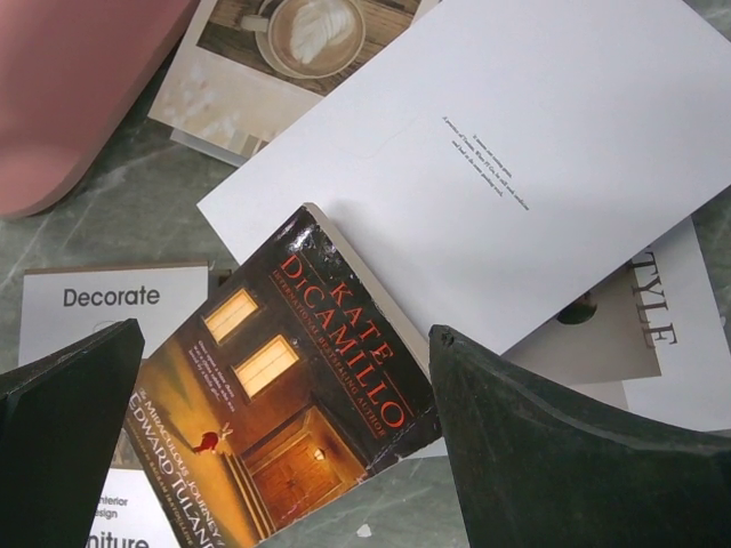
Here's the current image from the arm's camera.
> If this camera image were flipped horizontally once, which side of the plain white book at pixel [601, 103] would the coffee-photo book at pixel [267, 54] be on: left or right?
right
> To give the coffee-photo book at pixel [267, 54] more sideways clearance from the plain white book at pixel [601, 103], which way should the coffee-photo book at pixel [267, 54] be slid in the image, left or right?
left
